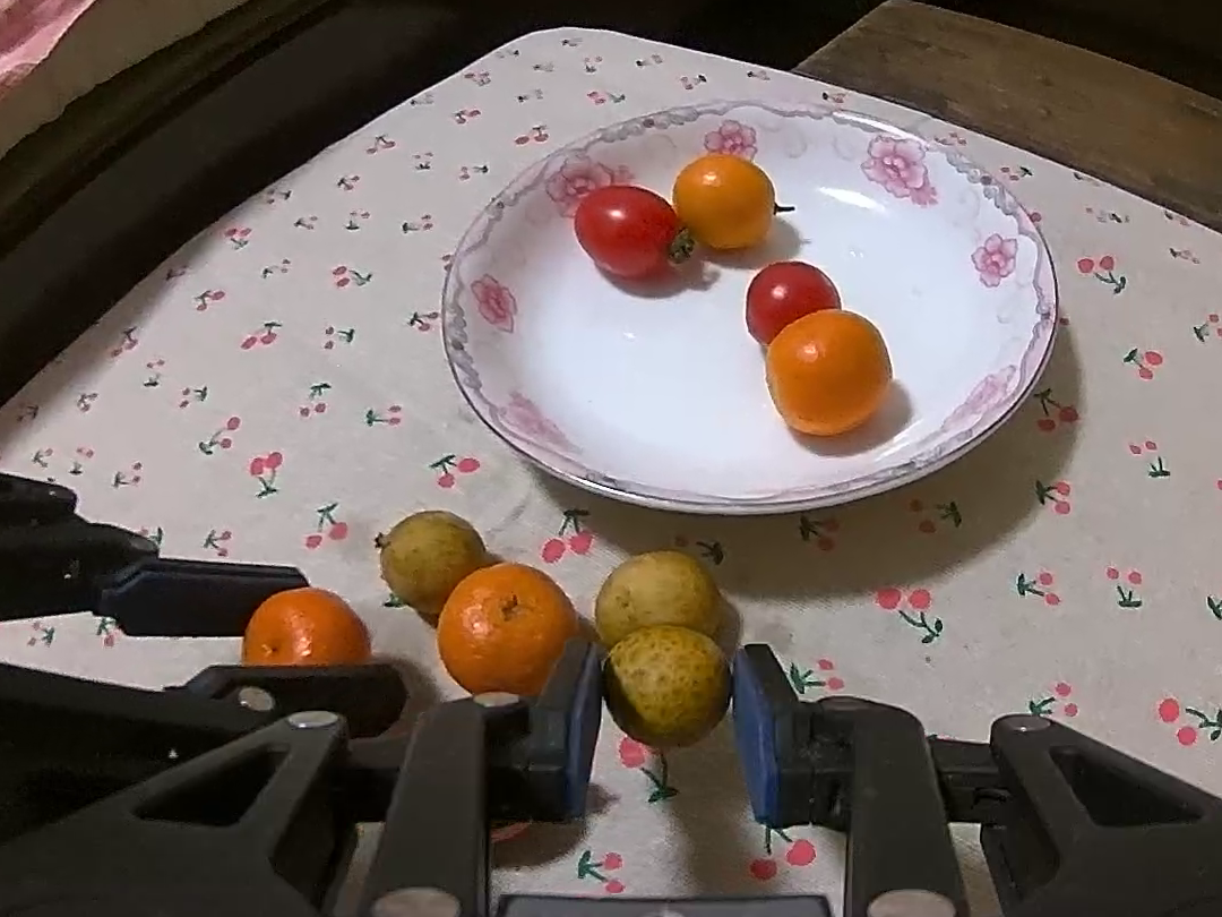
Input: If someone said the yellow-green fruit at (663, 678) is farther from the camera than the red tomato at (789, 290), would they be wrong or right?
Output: Wrong.
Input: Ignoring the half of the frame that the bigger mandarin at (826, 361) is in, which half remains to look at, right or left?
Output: Left.
